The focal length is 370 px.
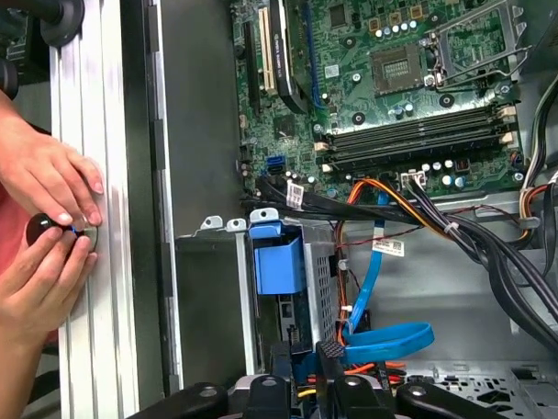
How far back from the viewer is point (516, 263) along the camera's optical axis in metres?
0.22

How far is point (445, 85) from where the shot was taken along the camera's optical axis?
0.31 meters

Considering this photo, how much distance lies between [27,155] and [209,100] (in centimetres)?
27.1

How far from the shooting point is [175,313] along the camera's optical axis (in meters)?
0.21

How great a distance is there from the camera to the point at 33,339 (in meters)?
0.46

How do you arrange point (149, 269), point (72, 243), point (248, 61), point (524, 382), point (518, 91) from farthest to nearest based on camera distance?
1. point (72, 243)
2. point (248, 61)
3. point (518, 91)
4. point (524, 382)
5. point (149, 269)

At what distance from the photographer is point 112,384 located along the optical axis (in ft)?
1.42

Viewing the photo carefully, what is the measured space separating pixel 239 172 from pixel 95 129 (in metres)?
0.24

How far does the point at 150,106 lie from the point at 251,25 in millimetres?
201

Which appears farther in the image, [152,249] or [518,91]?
[518,91]

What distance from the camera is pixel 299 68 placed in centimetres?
30.8

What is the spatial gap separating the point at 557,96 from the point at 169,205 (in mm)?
306

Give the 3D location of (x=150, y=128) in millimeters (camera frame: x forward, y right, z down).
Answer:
(224, -79, -50)

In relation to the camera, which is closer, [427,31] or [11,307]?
[427,31]

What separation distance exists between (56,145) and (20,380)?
1.034 feet

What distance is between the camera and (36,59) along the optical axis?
5.168 ft

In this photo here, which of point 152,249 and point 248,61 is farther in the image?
point 248,61

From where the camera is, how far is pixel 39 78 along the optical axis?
1.64m

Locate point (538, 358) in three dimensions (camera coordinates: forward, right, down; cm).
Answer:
(28.5, 20.9, 12.0)

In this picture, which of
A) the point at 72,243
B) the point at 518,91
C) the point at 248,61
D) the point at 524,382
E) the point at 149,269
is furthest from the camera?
the point at 72,243

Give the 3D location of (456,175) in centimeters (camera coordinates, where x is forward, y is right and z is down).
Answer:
(30.1, 14.8, -2.9)

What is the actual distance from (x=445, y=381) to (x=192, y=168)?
0.857 feet

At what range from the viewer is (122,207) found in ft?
1.49
